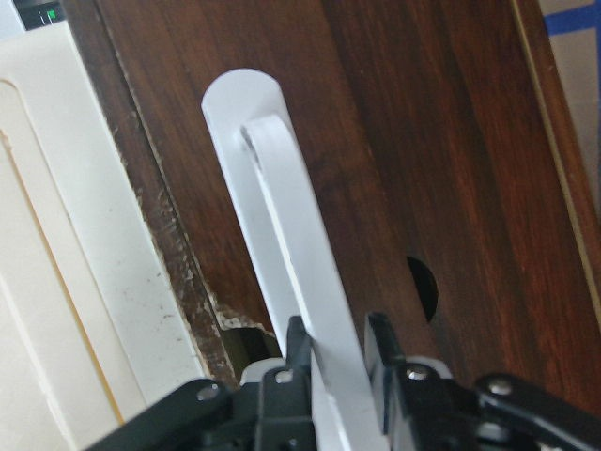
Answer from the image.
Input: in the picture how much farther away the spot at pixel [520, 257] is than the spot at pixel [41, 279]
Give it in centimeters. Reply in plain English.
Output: From the camera, the spot at pixel [520, 257] is more distant than the spot at pixel [41, 279] by 3.5 centimetres.
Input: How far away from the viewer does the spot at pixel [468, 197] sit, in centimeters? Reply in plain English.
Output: The spot at pixel [468, 197] lies at roughly 20.9 centimetres from the camera.
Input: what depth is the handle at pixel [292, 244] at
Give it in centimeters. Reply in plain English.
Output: The handle at pixel [292, 244] is at a depth of 14.3 centimetres.
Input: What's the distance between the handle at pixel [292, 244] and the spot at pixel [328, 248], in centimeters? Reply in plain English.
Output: Straight-line distance, the handle at pixel [292, 244] to the spot at pixel [328, 248]: 1.2 centimetres.
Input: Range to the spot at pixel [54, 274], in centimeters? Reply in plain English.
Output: Along the camera's viewing axis, the spot at pixel [54, 274] is 18.2 centimetres out.
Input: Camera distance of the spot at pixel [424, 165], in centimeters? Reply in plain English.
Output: The camera is separated from the spot at pixel [424, 165] by 20.4 centimetres.
